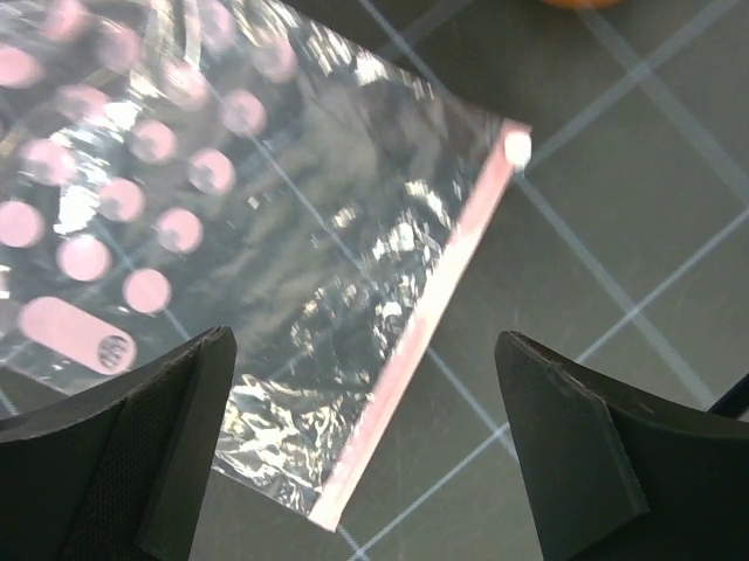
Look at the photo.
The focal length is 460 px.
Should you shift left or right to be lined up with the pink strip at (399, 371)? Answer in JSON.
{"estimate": "right"}
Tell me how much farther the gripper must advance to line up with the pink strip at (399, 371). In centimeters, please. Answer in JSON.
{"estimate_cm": 5}
